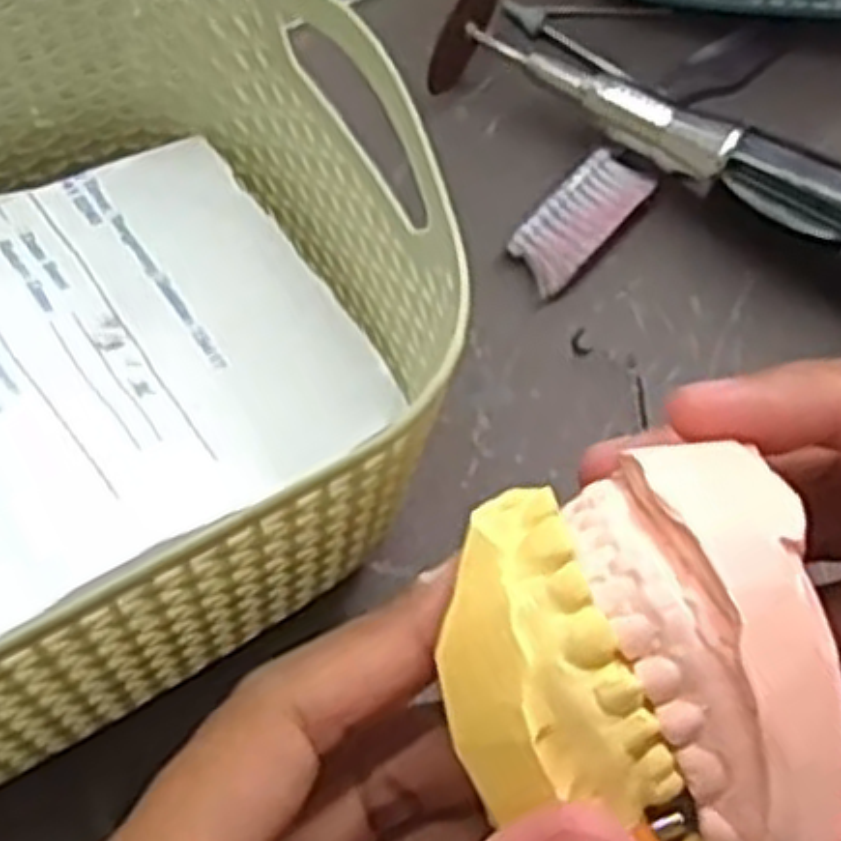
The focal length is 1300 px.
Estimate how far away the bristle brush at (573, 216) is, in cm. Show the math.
Edge pixels: (649, 171), (535, 292)
Real size parallel to the image plane ≈ 3.8 cm
Size in pixels = √((649 - 535)² + (292 - 171)²) = 166 px
Distance = focal length · real size / size in pixels = 1300 · 3.8 / 166 = 29.8 cm
